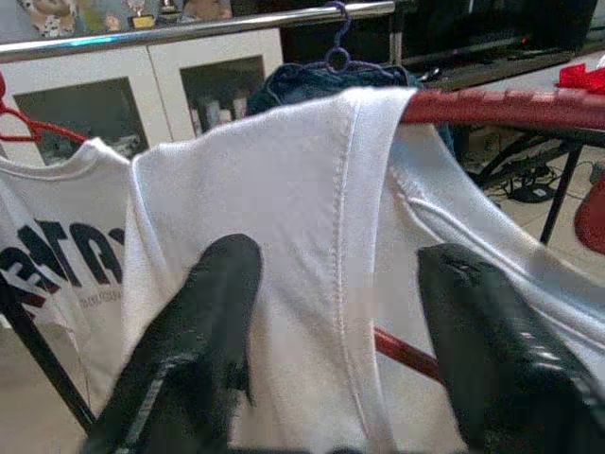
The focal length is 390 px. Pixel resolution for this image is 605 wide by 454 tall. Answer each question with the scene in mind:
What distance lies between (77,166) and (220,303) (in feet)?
1.431

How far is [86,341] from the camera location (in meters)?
0.600

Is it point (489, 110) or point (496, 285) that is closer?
point (496, 285)

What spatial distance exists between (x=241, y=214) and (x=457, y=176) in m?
0.072

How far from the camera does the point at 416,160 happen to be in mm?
120

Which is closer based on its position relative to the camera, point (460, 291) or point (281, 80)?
point (460, 291)

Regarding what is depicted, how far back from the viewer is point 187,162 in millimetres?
149

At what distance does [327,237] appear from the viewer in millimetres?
118

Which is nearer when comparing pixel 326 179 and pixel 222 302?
pixel 222 302

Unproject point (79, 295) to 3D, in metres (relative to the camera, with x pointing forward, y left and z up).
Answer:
(0.546, 0.324, -0.095)

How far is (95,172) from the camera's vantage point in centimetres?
43.1

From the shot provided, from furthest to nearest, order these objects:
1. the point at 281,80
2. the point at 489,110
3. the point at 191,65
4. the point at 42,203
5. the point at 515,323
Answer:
1. the point at 191,65
2. the point at 281,80
3. the point at 42,203
4. the point at 489,110
5. the point at 515,323

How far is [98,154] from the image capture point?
1.358 ft

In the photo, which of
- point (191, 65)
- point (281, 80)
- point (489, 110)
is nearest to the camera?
point (489, 110)

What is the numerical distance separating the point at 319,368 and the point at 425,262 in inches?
2.04

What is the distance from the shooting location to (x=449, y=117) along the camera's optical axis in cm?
10.5

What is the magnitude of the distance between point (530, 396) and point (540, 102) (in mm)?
76

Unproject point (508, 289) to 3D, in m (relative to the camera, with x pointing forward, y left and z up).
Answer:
(0.074, -0.039, -0.012)

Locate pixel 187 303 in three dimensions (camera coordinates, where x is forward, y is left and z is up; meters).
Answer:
(0.072, 0.022, -0.014)

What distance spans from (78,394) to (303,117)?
2.402 feet

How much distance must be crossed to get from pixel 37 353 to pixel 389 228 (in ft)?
2.083

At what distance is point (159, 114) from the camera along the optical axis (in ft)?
3.202

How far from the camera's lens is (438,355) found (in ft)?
0.267
